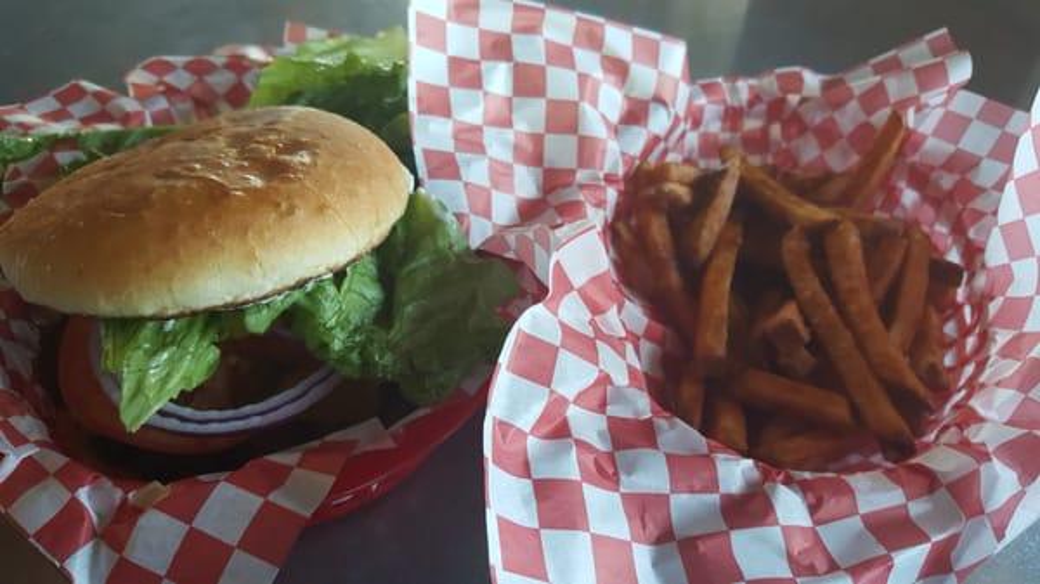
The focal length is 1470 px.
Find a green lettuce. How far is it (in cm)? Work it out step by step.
Location: (342, 319)
Edge pixels: (106, 368), (515, 285)
Size in pixels = √((515 - 106)² + (368 - 285)²) = 417 px
True size ≈ 13.3 cm
Distance = focal length · true size / size in pixels = 1470 · 13.3 / 417 = 46.9 cm
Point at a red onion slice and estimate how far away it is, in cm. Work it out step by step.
Location: (226, 416)
Edge pixels: (104, 392), (328, 394)
Size in pixels = √((328 - 104)² + (394 - 392)²) = 224 px
True size ≈ 7.0 cm
Distance = focal length · true size / size in pixels = 1470 · 7.0 / 224 = 45.9 cm
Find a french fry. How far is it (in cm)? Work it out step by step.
Location: (841, 343)
Edge pixels: (784, 238), (900, 449)
Size in pixels = √((900 - 784)² + (449 - 238)²) = 241 px
True size ≈ 7.6 cm
Distance = focal length · true size / size in pixels = 1470 · 7.6 / 241 = 46.4 cm
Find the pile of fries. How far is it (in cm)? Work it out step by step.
Location: (793, 305)
Edge pixels: (640, 167), (921, 420)
Size in pixels = √((921 - 640)² + (420 - 167)²) = 378 px
True size ≈ 12.3 cm
Distance = focal length · true size / size in pixels = 1470 · 12.3 / 378 = 47.8 cm
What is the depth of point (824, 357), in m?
0.473
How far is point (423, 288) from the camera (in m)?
0.477
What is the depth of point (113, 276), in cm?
41.1
